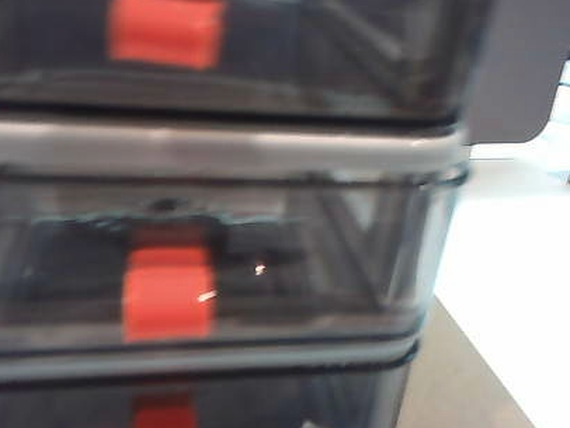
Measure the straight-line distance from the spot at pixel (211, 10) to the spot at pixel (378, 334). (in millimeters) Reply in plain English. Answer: In the real scene, the spot at pixel (211, 10) and the spot at pixel (378, 334) are separated by 88 millimeters, point to point.
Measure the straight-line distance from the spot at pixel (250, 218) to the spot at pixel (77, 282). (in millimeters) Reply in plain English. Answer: In the real scene, the spot at pixel (250, 218) and the spot at pixel (77, 282) are separated by 40 millimeters, point to point.
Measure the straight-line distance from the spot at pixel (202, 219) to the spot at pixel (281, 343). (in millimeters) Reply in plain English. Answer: In the real scene, the spot at pixel (202, 219) and the spot at pixel (281, 343) are separated by 38 millimeters, point to point.
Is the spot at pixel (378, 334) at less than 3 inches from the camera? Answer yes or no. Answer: No.
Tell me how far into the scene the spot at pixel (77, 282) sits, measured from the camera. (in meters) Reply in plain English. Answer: The spot at pixel (77, 282) appears at a camera distance of 0.142 meters.
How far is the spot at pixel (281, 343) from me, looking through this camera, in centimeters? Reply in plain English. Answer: The spot at pixel (281, 343) appears at a camera distance of 15.7 centimeters.
